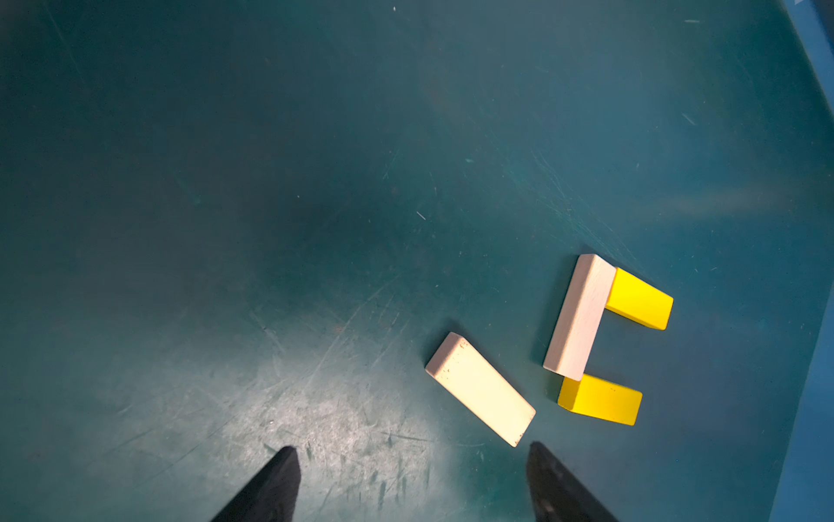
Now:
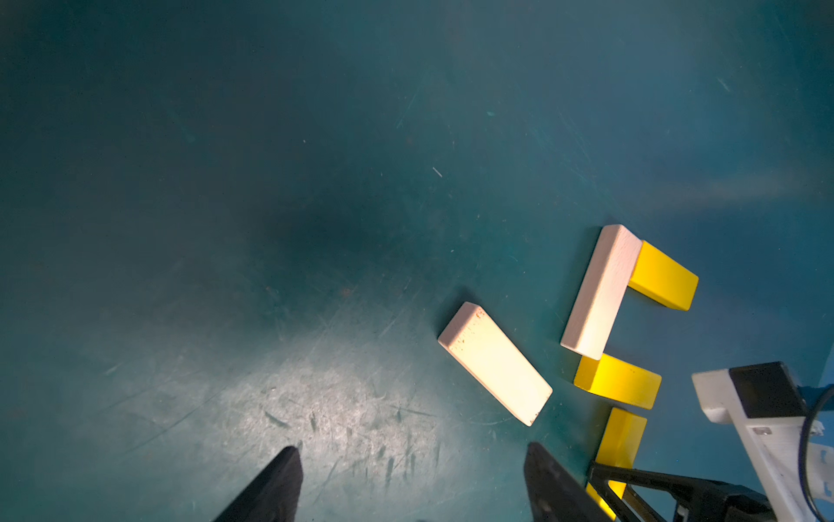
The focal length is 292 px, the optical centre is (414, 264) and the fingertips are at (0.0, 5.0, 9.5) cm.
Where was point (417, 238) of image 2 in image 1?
[403, 276]
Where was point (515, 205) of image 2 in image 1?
[495, 241]
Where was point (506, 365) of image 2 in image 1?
[490, 390]
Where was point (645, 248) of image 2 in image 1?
[619, 274]
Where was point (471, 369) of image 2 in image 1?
[457, 395]
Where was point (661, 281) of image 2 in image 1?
[637, 303]
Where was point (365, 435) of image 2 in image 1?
[358, 461]
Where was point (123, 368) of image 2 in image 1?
[133, 409]
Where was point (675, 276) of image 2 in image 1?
[650, 298]
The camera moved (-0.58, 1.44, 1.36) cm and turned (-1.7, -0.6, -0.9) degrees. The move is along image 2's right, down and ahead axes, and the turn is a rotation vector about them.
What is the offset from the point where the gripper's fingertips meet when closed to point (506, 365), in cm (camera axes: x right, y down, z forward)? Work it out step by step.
Match in image 1: (490, 390)
Lens distortion: small
With the camera's turn undone = (490, 390) rotated by (1.7, 0.6, 0.9) degrees = (490, 381)
Disparity in x = 490 − 506 = -16 px
Pixels from centre = 490 − 414 = 76 px
Depth = (focal length × move right − pixels from centre × move ahead) / disparity = (292 × (-0.58) − 76 × 1.36) / (-16) = (-169.36 − 103.36) / (-16) = -272.72 / (-16) = 17.0 cm
Right of the camera ≈ 5.4 cm
Down from the camera ≈ 5.5 cm
Offset = (right, down, depth) − fingertips = (5.4, 5.5, 17.0) − (0.0, 5.0, 9.5) = (5.4, 0.5, 7.5) cm
If I closed now, would that point be between the fingertips? no
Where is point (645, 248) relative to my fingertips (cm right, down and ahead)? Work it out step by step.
Match in image 1: (619, 274)
Lens distortion: small
With the camera's turn undone = (619, 274) rotated by (1.7, 0.6, 0.9) degrees = (623, 269)
Disparity in x = 623 − 645 = -22 px
Pixels from centre = 623 − 414 = 209 px
Depth = (focal length × move right − pixels from centre × move ahead) / disparity = (292 × (-0.58) − 209 × 1.36) / (-22) = (-169.36 − 284.24) / (-22) = -453.6 / (-22) = 20.6 cm
Right of the camera = (x − centre x) × depth / focal length = (645 − 414) × 20.6 / 292 = 16.3 cm
Down from the camera = (y − centre y) × depth / focal length = (248 − 264) × 20.6 / 292 = -1.1 cm
Offset = (right, down, depth) − fingertips = (16.3, -1.1, 20.6) − (0.0, 5.0, 9.5) = (16.3, -6.1, 11.1) cm
If I closed now, would that point be between the fingertips? no
